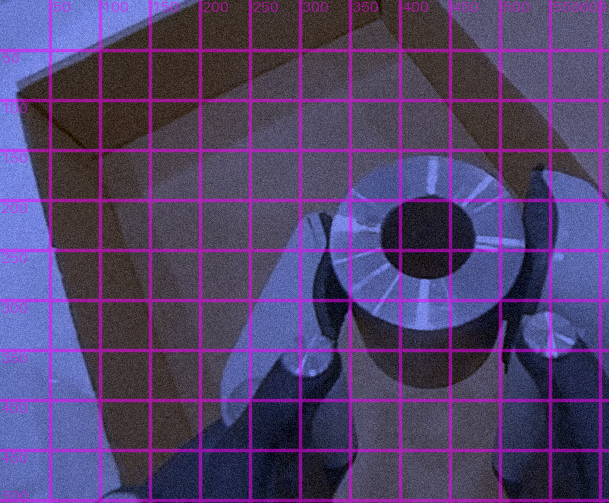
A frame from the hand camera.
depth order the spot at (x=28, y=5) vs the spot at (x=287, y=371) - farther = spot at (x=28, y=5)
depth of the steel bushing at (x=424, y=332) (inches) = 4
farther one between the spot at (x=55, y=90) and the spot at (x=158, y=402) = spot at (x=55, y=90)
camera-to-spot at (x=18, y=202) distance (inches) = 15
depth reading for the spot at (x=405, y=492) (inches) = 10
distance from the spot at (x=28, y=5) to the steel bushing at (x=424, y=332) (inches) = 19
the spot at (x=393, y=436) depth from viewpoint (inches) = 10
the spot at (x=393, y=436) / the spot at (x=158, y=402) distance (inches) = 4
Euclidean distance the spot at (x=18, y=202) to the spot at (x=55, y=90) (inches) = 4
